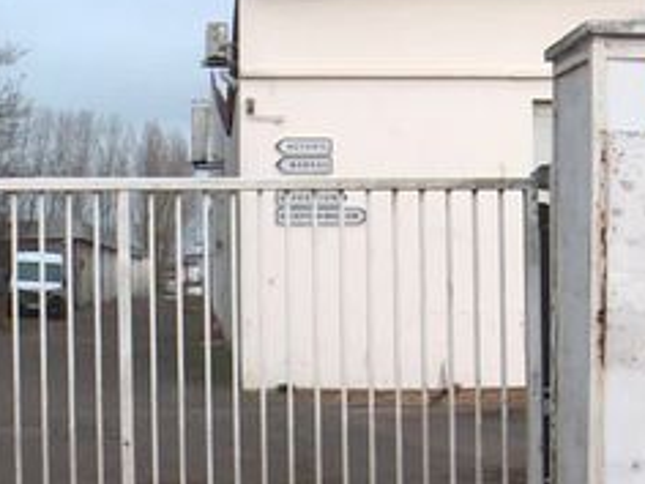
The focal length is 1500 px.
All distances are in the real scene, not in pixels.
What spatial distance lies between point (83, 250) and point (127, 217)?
0.85 m

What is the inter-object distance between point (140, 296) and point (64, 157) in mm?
65996

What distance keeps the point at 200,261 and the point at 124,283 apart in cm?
121

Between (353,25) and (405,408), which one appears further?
(353,25)

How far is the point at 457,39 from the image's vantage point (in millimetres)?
16321

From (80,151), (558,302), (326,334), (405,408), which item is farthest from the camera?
(80,151)

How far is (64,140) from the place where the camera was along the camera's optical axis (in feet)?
252

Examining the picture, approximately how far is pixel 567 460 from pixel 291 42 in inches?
397

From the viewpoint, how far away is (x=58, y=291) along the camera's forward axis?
25.3 ft

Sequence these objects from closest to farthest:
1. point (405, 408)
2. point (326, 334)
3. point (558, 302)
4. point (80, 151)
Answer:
point (558, 302), point (405, 408), point (326, 334), point (80, 151)

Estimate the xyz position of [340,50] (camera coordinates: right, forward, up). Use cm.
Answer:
(20, 1629, 208)

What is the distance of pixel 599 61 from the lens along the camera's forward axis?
6.40 meters

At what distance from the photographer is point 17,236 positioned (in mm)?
7214

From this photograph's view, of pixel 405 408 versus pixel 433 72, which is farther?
pixel 433 72

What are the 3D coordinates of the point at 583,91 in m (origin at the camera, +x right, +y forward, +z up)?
(1.15, 6.55, 0.67)

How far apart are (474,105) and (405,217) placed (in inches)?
135

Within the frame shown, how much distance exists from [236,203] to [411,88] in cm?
916

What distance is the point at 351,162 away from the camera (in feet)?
53.0

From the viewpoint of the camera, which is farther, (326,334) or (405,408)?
(326,334)

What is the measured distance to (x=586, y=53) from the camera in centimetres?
650

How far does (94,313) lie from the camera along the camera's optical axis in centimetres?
725

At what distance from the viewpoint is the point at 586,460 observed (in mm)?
6481

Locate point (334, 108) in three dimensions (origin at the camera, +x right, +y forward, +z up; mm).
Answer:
(136, 16151, 1445)
